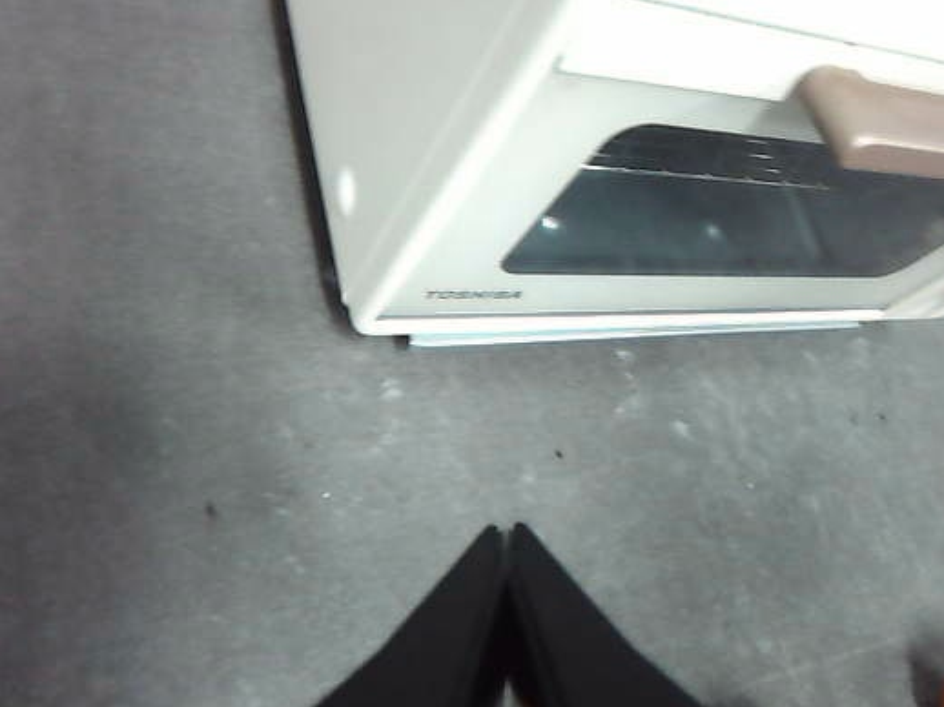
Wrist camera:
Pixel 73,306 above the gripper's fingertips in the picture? Yes.
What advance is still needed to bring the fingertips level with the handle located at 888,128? 11.9 cm from the fingertips.
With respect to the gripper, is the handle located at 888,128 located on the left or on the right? The answer is right.
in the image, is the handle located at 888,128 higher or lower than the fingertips The handle located at 888,128 is higher in the image.
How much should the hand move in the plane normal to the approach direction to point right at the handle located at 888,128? It's 9.9 cm to the right and 4.8 cm up.
